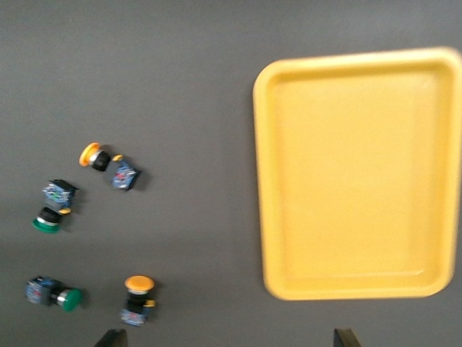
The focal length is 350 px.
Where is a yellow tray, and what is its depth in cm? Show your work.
Pixel: (358, 133)
Edges: (359, 54), (371, 297)
Size in the image = sqrt((371 - 359)^2 + (297 - 54)^2) = 243 px
Real size: about 33.4 cm
Depth = focal length * real size / size in the image = 350 * 33.4 / 243 = 48.1 cm
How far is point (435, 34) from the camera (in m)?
0.45
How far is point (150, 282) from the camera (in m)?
0.56
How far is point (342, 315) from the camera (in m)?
0.56
